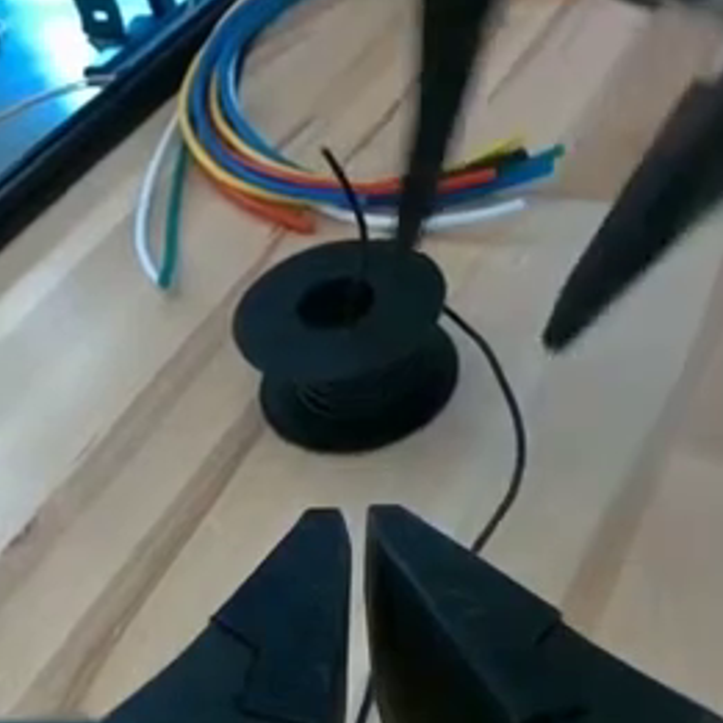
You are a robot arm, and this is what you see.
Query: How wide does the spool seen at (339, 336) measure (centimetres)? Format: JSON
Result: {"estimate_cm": 5.6}
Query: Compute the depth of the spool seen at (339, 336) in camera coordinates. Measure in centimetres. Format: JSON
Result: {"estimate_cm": 27.1}
